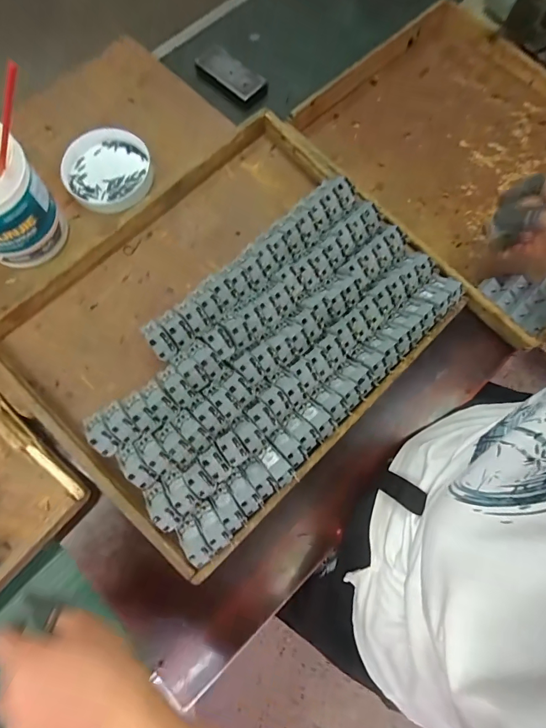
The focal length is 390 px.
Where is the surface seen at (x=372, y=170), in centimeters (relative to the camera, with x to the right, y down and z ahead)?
(15.8, -30.6, 63.8)

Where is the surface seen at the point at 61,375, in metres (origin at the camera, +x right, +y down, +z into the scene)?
(-0.262, 0.015, 0.485)

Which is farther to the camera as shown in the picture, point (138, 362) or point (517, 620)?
point (138, 362)

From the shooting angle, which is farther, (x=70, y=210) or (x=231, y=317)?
(x=70, y=210)

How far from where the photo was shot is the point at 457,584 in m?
0.212

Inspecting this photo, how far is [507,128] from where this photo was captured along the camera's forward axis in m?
0.644

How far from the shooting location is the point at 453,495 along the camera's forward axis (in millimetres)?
258

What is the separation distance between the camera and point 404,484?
0.394 meters

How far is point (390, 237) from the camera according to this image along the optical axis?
0.512 metres

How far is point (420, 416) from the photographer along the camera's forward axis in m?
0.550

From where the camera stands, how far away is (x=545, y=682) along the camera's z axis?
149 millimetres

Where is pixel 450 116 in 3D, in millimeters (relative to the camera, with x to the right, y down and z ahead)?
(291, -403, 659)

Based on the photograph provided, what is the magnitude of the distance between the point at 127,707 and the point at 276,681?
92.6cm

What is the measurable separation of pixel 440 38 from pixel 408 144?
8.48 inches

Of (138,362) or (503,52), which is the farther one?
(503,52)

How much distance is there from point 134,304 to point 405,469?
391mm

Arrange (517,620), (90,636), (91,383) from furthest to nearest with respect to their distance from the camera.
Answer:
(91,383) > (90,636) > (517,620)

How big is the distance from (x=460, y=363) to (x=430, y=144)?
36.9 centimetres

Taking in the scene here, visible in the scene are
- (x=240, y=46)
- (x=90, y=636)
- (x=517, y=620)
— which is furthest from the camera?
(x=240, y=46)

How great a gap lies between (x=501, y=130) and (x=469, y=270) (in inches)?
10.22

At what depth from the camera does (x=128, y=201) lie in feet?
1.858

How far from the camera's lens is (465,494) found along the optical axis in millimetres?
250

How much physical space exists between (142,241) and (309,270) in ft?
0.767
